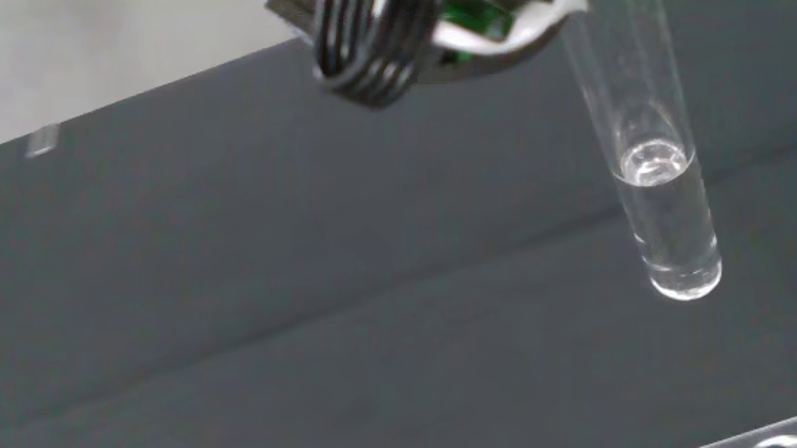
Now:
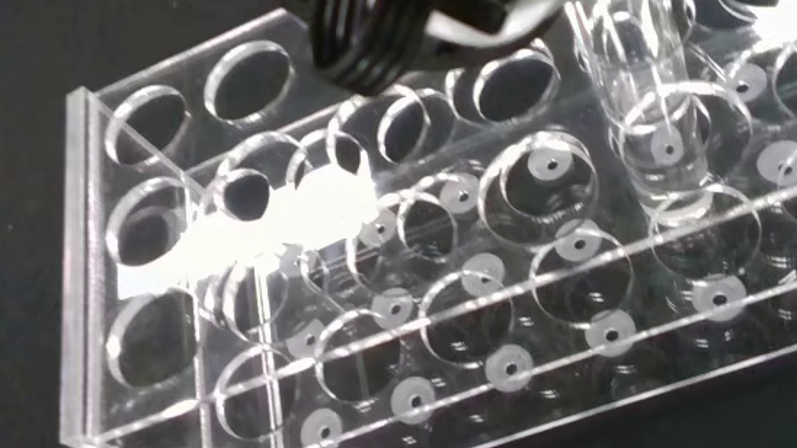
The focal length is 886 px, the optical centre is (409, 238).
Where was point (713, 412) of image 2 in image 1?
out of view
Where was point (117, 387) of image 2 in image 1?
out of view
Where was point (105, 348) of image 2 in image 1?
out of view
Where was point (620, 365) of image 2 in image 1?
out of view
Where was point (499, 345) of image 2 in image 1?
out of view
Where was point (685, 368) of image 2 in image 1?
out of view
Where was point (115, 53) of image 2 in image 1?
out of view
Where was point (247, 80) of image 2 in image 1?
out of view
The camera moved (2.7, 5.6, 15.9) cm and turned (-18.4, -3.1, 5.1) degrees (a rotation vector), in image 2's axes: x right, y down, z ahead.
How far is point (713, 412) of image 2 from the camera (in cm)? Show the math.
Match in image 1: out of view, so can't triangulate
Depth ≈ 18.7 cm
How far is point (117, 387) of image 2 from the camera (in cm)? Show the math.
Match in image 1: out of view, so can't triangulate
Depth ≈ 15.8 cm
